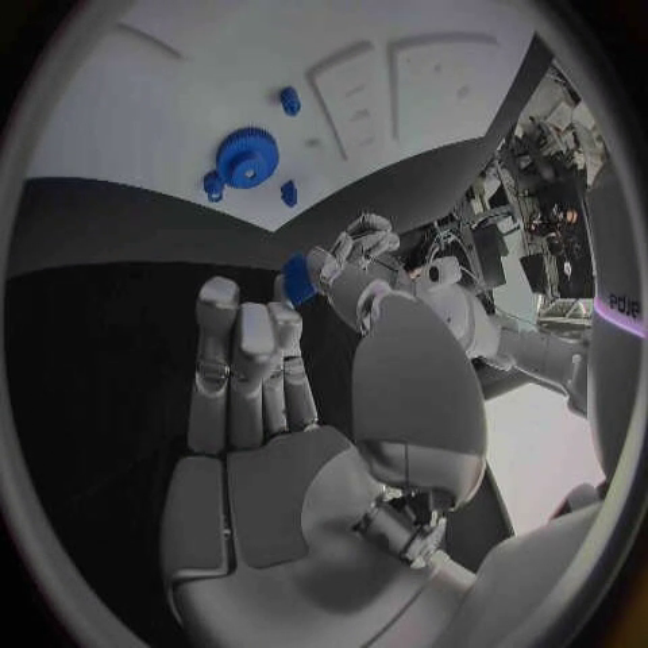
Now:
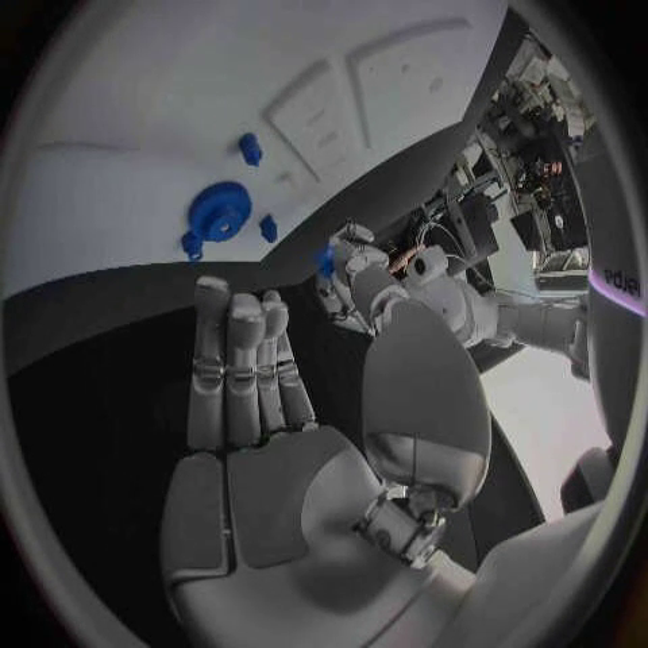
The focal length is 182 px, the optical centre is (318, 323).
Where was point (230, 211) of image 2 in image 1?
[257, 156]
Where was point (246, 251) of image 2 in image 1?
[262, 214]
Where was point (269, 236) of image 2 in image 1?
[288, 201]
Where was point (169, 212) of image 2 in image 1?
[199, 143]
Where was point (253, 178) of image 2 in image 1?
[284, 134]
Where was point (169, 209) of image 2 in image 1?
[200, 140]
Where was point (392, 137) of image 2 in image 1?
[418, 133]
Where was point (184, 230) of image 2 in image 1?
[209, 167]
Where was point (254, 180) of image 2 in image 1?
[285, 136]
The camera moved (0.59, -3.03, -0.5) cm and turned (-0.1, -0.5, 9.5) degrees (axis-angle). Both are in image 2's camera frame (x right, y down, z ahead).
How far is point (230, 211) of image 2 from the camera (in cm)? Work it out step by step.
Same point in image 1: (257, 156)
Lens distortion: too large to triangulate
Depth ≈ 13.7 cm
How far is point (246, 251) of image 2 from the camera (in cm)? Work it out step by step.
Same point in image 1: (262, 214)
Lens distortion: too large to triangulate
Depth ≈ 26.0 cm
